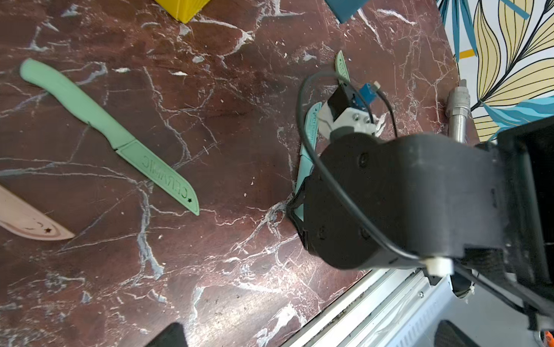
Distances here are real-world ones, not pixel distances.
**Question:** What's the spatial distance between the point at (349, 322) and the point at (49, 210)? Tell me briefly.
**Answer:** Approximately 32.9 centimeters.

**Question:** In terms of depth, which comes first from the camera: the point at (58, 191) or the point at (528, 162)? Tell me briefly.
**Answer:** The point at (528, 162) sits closer.

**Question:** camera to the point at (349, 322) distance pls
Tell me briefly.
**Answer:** About 31.8 centimeters from the camera.

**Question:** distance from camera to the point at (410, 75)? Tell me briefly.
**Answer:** Depth: 49.1 centimeters.

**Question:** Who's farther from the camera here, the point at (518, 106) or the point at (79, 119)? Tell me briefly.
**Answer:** The point at (518, 106) is further away.

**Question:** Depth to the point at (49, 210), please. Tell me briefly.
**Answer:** Roughly 22.4 centimeters from the viewpoint.

